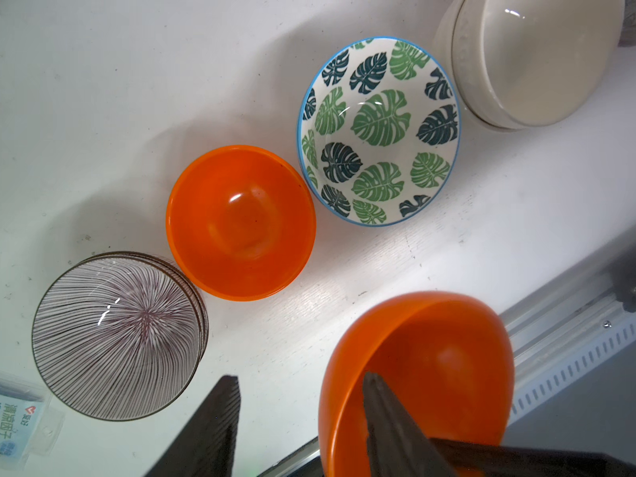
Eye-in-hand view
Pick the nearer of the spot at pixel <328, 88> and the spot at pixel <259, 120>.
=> the spot at pixel <328, 88>
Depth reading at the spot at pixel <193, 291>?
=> ~19.8 cm
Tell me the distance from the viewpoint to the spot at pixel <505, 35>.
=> ~23.5 cm
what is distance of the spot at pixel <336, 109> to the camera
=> ~22.6 cm
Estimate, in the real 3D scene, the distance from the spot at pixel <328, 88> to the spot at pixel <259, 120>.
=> ~7.3 cm
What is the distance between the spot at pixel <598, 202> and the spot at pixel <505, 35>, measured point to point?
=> ~22.5 cm
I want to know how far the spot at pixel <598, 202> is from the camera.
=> ~32.9 cm
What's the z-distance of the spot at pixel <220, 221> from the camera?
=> ~22.5 cm
